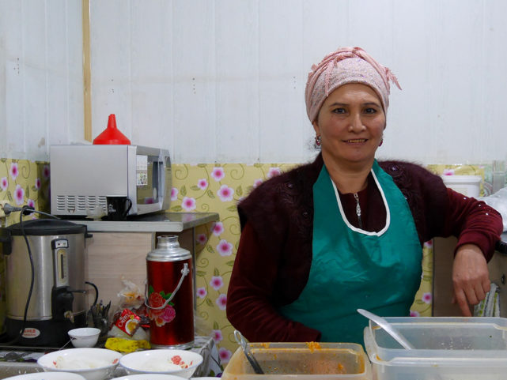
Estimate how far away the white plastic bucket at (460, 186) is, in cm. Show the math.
Edges: (442, 178), (481, 178)
Real size across the line of sight ≈ 17.3 cm
Apparent size = 481 − 442 = 39 px
Focal length ≈ 560 px
Depth = focal length × real size ÷ apparent size = 560 × 17.3 ÷ 39 = 248.4 cm
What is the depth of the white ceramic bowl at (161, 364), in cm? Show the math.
Edges: (119, 359), (200, 365)
Real size across the line of sight ≈ 18.1 cm
Apparent size = √((200 − 119)² + (365 − 359)²) = 81 px
Depth = focal length × real size ÷ apparent size = 560 × 18.1 ÷ 81 = 125.1 cm
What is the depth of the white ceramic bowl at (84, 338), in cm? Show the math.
Edges: (67, 333), (100, 332)
Real size across the line of sight ≈ 11.2 cm
Apparent size = √((100 − 67)² + (333 − 332)²) = 33 px
Depth = focal length × real size ÷ apparent size = 560 × 11.2 ÷ 33 = 190.1 cm
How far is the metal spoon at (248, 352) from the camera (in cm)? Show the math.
Edges: (235, 330), (261, 374)
Real size across the line of sight ≈ 7.4 cm
Apparent size = √((261 − 235)² + (374 − 330)²) = 51 px
Depth = focal length × real size ÷ apparent size = 560 × 7.4 ÷ 51 = 81.3 cm
